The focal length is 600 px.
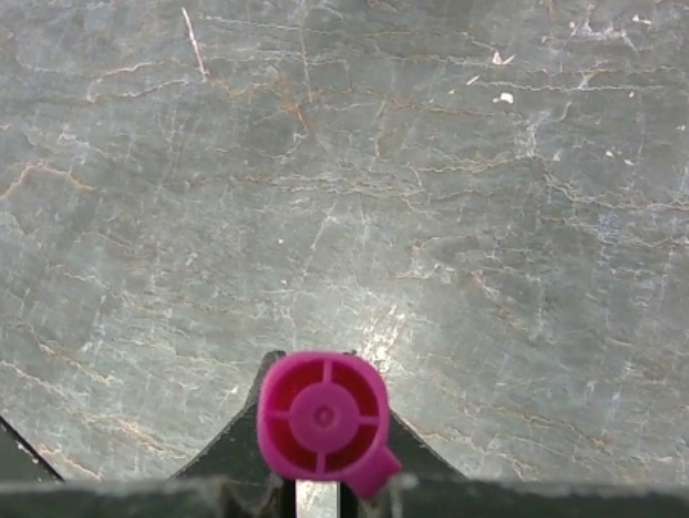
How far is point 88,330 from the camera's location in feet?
1.37

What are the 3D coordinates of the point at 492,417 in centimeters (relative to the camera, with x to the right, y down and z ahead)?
(7.6, 8.2, 30.6)

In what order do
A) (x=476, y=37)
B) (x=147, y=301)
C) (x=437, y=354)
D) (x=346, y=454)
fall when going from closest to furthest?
(x=346, y=454) → (x=437, y=354) → (x=476, y=37) → (x=147, y=301)

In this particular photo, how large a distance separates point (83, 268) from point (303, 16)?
0.24 meters

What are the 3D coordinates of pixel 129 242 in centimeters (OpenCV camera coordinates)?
(-15.3, -1.1, 42.1)

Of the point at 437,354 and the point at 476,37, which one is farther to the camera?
the point at 476,37

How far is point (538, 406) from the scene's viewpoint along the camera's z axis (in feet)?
0.98

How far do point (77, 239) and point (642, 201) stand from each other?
1.228ft

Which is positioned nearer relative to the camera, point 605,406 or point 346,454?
point 346,454

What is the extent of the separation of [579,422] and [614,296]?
0.06 m

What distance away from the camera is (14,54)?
1.693ft

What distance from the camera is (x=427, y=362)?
0.33 meters

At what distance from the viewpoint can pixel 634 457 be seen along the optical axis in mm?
279

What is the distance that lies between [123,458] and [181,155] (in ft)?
0.69

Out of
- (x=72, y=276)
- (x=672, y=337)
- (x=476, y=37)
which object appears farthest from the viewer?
(x=72, y=276)

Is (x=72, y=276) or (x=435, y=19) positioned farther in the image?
(x=72, y=276)

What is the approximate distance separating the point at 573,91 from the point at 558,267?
9.7cm

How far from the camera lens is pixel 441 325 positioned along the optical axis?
0.33 meters

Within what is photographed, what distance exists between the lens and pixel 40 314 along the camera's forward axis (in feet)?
1.44

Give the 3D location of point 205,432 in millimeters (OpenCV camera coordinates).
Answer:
(-87, 109, 365)

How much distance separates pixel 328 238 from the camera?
36.4cm

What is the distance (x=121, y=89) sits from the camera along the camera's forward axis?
1.499ft

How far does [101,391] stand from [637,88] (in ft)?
1.23
